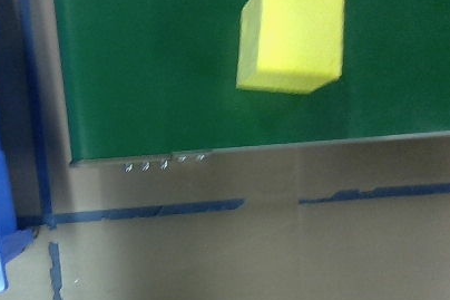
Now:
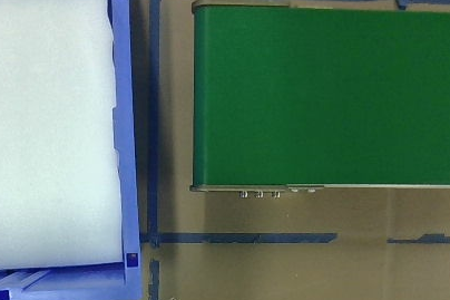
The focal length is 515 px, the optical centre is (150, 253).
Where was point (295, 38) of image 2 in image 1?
out of view
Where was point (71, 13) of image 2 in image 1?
out of view
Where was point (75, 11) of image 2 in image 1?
out of view
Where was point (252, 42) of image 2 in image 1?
out of view
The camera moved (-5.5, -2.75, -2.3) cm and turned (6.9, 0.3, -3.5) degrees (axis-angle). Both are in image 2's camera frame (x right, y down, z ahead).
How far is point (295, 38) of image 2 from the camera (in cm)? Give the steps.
In image 1: out of view, so can't triangulate
Depth by eye ~ 43.6 cm
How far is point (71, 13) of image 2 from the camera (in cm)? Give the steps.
In image 1: out of view, so can't triangulate
Depth by eye ~ 47.0 cm
